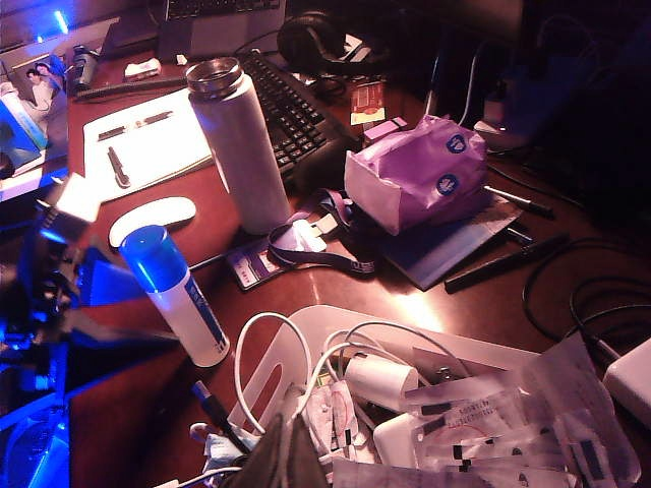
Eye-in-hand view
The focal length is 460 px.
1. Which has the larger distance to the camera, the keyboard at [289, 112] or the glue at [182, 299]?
Given the keyboard at [289, 112] and the glue at [182, 299], the farther one from the lens is the keyboard.
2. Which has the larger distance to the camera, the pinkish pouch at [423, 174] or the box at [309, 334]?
Given the pinkish pouch at [423, 174] and the box at [309, 334], the farther one from the lens is the pinkish pouch.
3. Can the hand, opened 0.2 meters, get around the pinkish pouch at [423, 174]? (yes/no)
Yes
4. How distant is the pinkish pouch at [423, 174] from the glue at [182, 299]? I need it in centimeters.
The real-world distance between the glue at [182, 299] and the pinkish pouch at [423, 174] is approximately 27.2 centimeters.
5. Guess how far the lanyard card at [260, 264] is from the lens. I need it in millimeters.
Relative to the camera, the lanyard card at [260, 264] sits at a depth of 526 millimeters.
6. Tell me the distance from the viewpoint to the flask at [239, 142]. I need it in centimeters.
Seen from the camera, the flask at [239, 142] lies at a depth of 47.8 centimeters.
